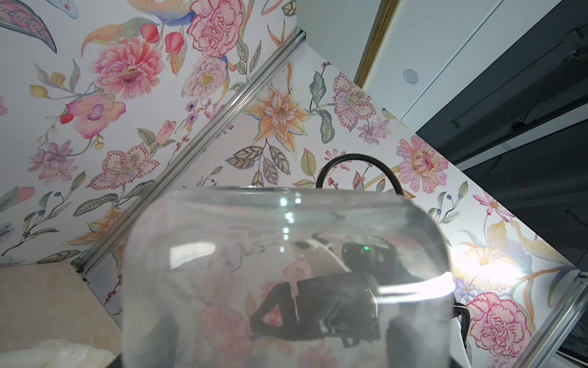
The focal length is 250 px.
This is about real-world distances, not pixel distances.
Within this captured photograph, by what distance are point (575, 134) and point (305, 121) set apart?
2328 mm

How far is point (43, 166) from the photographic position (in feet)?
1.450

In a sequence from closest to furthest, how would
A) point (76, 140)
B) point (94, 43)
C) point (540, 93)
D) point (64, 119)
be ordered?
point (94, 43), point (64, 119), point (76, 140), point (540, 93)

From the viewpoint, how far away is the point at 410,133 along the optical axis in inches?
30.88

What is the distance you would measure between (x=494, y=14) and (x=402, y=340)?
1970 millimetres

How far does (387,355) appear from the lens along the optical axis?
0.323 ft

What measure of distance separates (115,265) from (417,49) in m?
2.200

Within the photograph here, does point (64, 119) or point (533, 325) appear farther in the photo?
point (533, 325)

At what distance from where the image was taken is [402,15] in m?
1.784

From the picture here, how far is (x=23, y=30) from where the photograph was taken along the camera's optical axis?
12.42 inches

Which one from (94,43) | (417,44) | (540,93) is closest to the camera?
(94,43)

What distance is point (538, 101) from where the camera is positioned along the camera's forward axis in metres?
2.063

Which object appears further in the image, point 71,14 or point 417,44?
point 417,44

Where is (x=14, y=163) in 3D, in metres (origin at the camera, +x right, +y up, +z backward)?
(-0.469, 0.031, -0.401)

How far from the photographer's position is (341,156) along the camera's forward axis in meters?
0.756

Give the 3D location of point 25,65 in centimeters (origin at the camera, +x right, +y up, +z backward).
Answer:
(-37.4, 15.3, -33.6)

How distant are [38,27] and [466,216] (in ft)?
3.178

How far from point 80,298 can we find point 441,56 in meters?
2.290

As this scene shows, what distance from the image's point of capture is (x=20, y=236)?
494 millimetres

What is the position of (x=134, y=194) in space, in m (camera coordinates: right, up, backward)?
(-0.461, -0.029, -0.703)

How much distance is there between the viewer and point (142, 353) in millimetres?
72

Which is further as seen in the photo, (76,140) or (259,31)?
(259,31)

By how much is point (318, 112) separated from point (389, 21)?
1.511 metres
